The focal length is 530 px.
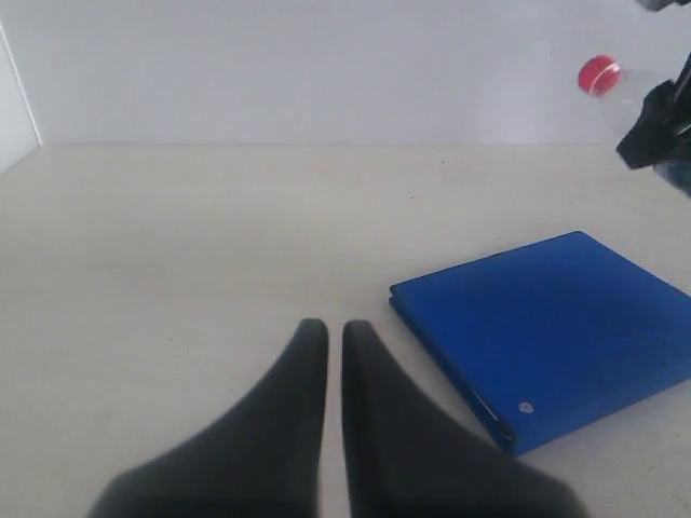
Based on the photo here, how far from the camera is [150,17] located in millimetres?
613

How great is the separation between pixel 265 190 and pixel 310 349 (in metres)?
0.504

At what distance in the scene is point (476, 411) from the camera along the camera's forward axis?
12.47 inches

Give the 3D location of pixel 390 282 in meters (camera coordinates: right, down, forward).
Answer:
(0.039, 0.039, 0.440)

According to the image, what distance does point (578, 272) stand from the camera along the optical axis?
1.361ft

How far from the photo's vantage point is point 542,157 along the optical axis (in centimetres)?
63.8

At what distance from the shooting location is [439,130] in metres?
0.667

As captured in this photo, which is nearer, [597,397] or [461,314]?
[597,397]

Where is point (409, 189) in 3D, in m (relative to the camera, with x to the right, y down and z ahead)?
(0.072, -0.050, 0.580)

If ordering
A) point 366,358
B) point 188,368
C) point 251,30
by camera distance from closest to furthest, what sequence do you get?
point 366,358 → point 188,368 → point 251,30

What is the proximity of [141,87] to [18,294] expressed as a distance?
12.49 inches

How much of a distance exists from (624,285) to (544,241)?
0.077 m

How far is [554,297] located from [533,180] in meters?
0.231

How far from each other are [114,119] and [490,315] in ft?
1.789

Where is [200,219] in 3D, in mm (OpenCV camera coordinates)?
(-145, -16, 539)

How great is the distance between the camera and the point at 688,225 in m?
0.499

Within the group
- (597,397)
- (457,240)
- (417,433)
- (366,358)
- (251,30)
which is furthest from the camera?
(251,30)

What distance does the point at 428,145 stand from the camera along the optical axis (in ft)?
2.233

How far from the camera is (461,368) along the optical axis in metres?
0.331

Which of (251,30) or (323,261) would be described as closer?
(323,261)

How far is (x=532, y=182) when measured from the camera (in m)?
0.582

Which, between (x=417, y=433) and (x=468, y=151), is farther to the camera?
(x=468, y=151)

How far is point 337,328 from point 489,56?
22.79 inches
